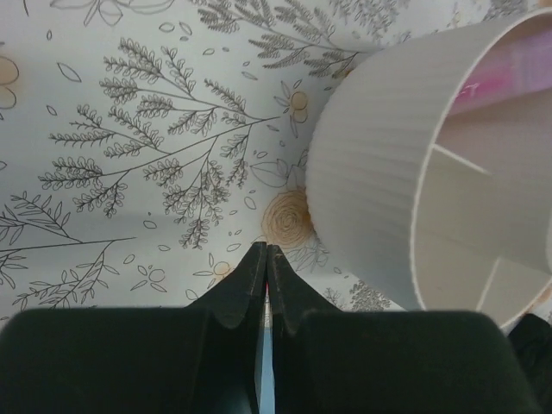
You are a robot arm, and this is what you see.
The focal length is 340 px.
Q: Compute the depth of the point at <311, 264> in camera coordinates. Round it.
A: 0.23 metres, roughly.
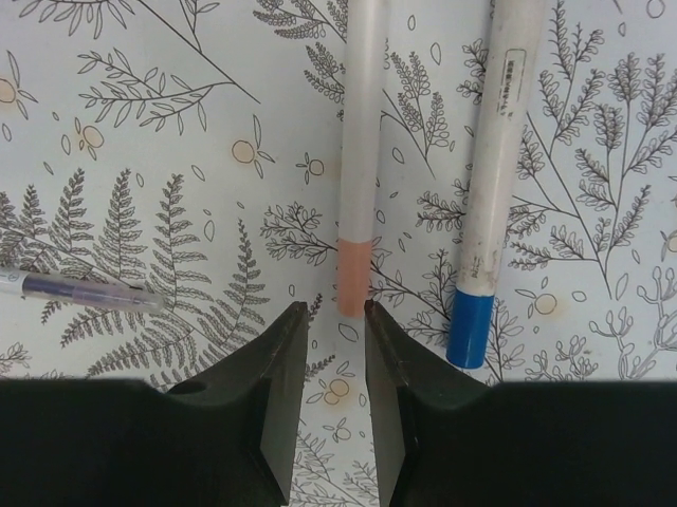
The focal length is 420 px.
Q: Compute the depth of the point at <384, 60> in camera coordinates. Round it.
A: 0.14 metres, roughly.
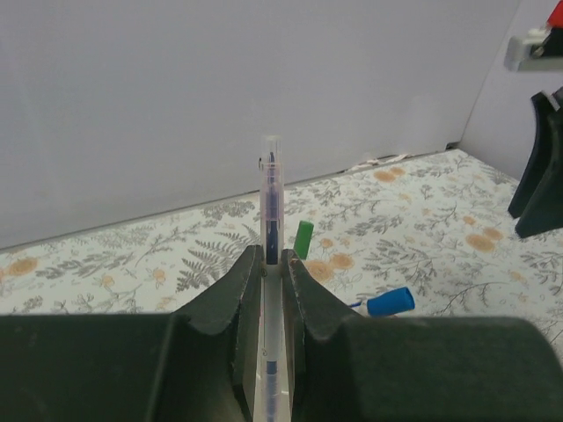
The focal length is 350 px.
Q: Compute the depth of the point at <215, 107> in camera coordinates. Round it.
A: 0.49 metres, roughly.
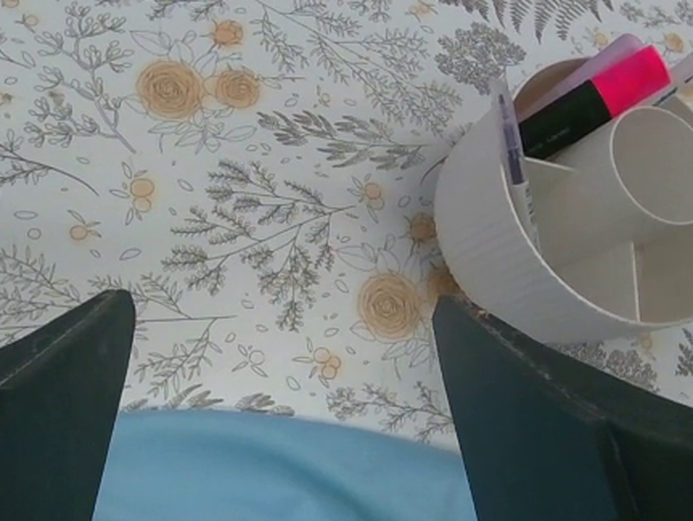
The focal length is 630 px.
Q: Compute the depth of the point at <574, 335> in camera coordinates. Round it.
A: 0.35 metres, roughly.
